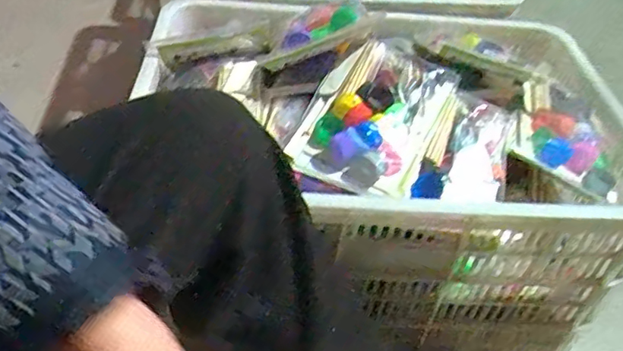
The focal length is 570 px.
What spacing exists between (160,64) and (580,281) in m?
0.57

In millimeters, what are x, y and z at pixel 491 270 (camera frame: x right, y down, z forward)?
(204, 108, 652)

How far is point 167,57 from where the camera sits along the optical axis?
730mm

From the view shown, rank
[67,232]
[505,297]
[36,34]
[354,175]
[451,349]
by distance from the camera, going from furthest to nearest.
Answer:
[36,34] > [451,349] > [505,297] > [354,175] > [67,232]

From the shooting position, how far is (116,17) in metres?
1.39

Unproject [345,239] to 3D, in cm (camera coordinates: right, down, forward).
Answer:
(3.5, 6.7, 60.0)

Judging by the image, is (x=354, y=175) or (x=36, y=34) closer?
(x=354, y=175)

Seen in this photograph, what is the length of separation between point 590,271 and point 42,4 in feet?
4.24

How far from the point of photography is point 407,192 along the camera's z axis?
1.987ft

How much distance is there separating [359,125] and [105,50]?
84.3cm

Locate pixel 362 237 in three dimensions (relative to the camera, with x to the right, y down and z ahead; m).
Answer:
(0.053, 0.064, 0.597)

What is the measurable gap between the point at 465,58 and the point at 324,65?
172 millimetres

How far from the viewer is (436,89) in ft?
2.12

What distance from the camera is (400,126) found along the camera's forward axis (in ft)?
2.11

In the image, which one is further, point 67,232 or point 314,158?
point 314,158

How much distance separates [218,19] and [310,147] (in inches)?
11.11

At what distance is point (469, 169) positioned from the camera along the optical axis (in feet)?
2.00

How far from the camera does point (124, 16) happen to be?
137.7 centimetres

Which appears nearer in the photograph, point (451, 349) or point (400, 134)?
point (400, 134)

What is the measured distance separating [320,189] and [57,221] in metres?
0.33

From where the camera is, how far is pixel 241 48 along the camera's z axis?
0.73m

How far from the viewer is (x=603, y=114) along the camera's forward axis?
0.74 meters

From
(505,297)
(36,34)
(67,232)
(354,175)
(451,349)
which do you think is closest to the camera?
(67,232)
